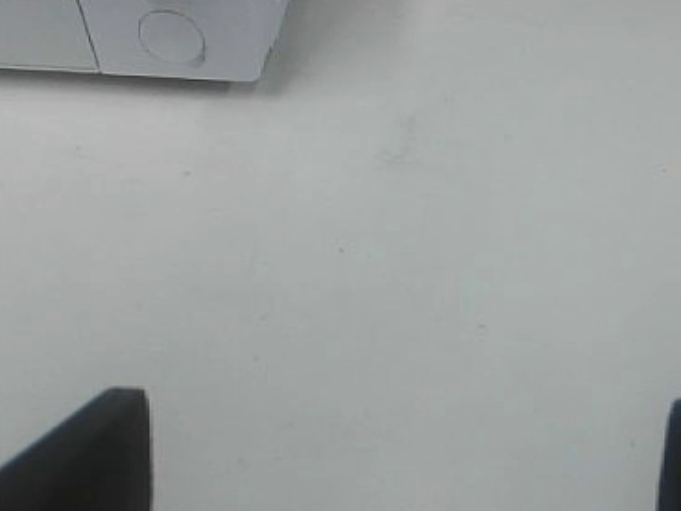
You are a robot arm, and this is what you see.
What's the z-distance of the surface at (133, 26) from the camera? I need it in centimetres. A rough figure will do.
About 51 cm from the camera.

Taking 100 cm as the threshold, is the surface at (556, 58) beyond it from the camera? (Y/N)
N.

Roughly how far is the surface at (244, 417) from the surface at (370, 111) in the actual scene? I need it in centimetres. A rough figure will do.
Around 20 cm.

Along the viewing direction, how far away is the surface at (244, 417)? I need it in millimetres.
Roughly 410 mm.

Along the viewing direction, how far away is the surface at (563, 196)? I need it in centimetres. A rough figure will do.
48 cm from the camera.

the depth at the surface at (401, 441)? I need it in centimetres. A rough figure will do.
40 cm from the camera.

